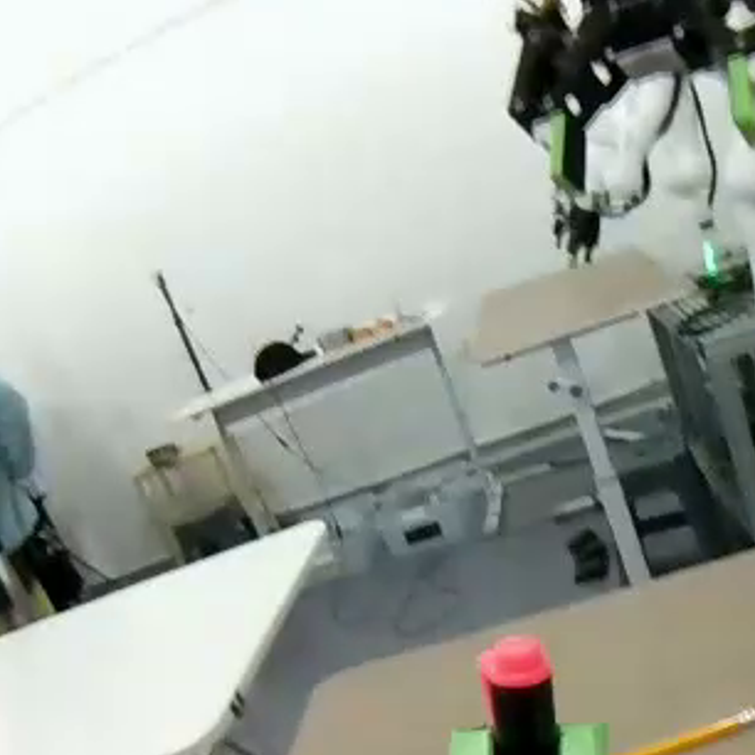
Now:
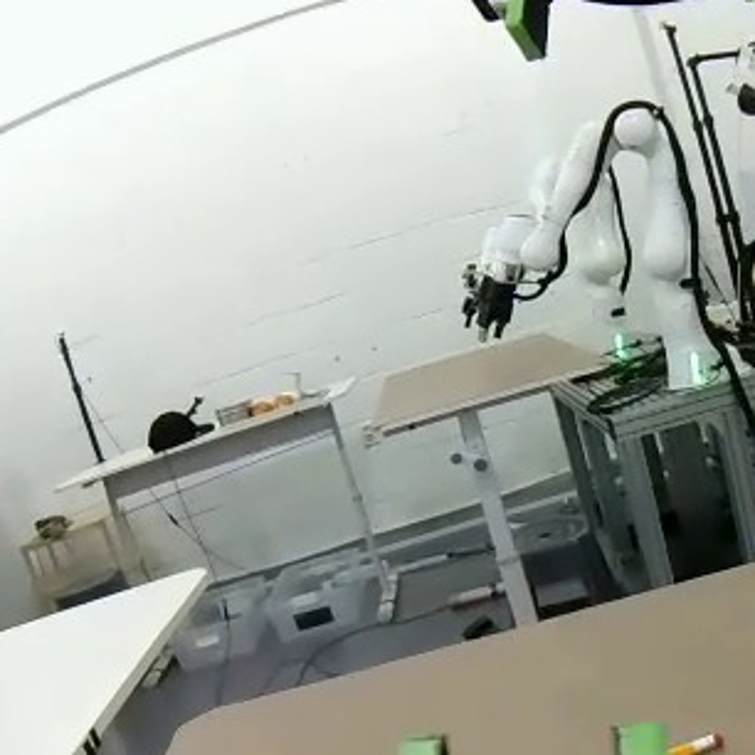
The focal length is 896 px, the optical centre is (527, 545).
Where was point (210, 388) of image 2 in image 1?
[310, 311]
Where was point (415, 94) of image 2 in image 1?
[492, 14]
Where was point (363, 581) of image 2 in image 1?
[469, 494]
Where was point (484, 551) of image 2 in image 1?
[585, 463]
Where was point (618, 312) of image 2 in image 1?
[706, 224]
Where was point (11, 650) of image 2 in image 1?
[141, 610]
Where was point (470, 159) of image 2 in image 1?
hidden
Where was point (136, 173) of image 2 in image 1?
[219, 110]
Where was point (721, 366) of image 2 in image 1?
out of view
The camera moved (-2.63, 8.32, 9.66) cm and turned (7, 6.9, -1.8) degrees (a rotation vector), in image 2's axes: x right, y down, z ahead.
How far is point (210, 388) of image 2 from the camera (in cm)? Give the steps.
Same point in image 1: (310, 311)
Lens distortion: too large to triangulate
Depth ≈ 400.0 cm
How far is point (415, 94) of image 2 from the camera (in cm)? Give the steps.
Same point in image 1: (492, 14)
Lens distortion: too large to triangulate
Depth ≈ 378.0 cm
